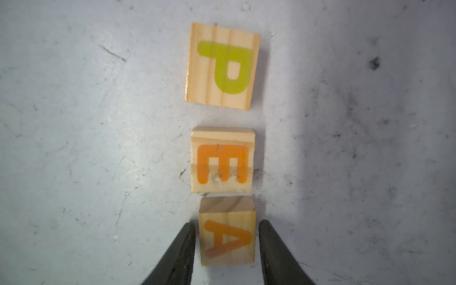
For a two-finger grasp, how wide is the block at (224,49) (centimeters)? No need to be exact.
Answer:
3 centimeters
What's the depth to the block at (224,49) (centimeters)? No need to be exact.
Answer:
7 centimeters
